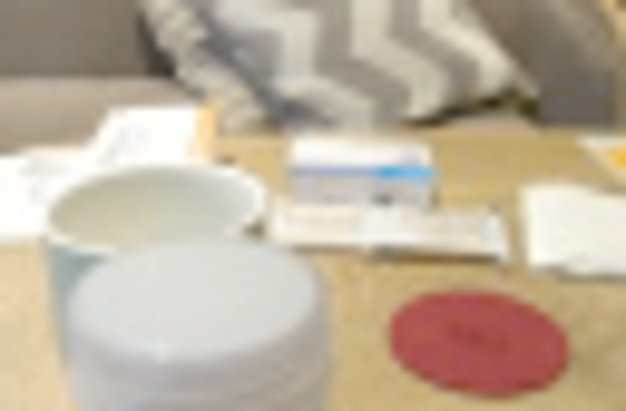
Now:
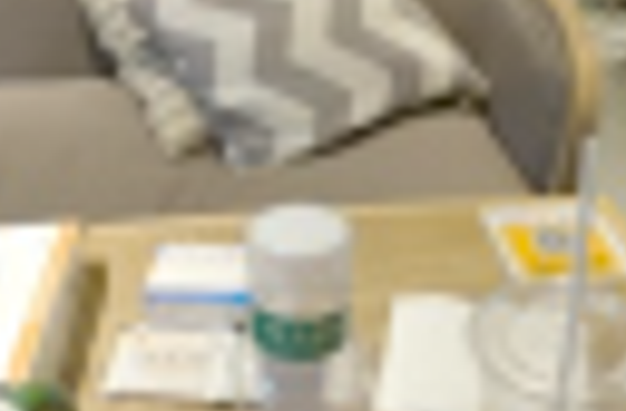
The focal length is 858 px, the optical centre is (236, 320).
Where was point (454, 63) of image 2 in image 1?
[504, 68]
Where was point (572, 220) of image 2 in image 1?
out of view
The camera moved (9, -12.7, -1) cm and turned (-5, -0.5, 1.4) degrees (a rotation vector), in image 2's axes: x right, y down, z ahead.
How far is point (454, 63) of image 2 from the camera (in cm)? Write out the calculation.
Same point in image 1: (504, 68)
Lens distortion: too large to triangulate
Estimated depth ≈ 123.0 cm
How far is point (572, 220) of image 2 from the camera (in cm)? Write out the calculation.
Same point in image 1: out of view, so can't triangulate
Estimated depth ≈ 62.5 cm
